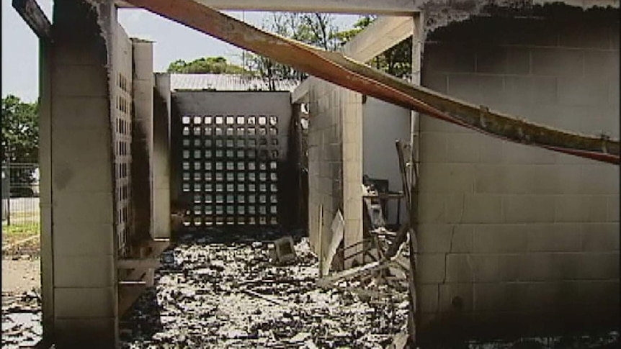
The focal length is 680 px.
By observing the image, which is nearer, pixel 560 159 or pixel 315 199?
pixel 560 159

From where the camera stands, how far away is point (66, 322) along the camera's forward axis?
4301 mm

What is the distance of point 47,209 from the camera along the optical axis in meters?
4.31

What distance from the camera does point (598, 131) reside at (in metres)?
4.52

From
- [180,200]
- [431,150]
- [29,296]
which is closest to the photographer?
[431,150]

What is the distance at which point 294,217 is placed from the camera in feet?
39.3

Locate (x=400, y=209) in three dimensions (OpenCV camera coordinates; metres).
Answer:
(1.43, 0.56, 10.89)

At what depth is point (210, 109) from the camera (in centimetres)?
1190

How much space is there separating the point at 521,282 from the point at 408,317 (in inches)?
30.8

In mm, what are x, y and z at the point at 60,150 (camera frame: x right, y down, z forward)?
(-1563, -153, 4270)

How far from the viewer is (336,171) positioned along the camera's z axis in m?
7.51

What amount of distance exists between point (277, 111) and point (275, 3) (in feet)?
25.3

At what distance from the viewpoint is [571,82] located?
4.51 meters

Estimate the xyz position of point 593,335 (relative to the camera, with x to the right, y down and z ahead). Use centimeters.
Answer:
(190, 109, 460)

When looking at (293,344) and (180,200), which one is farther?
(180,200)

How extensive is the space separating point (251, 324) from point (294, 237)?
17.3 ft

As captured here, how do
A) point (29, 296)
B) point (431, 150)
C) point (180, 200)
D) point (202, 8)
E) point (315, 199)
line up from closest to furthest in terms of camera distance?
point (202, 8)
point (431, 150)
point (29, 296)
point (315, 199)
point (180, 200)

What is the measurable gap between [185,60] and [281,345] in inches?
1124

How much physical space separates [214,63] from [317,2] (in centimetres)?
2674

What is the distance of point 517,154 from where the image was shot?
4508 millimetres

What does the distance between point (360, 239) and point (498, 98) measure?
10.2 ft

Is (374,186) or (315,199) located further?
(374,186)

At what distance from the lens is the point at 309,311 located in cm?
570
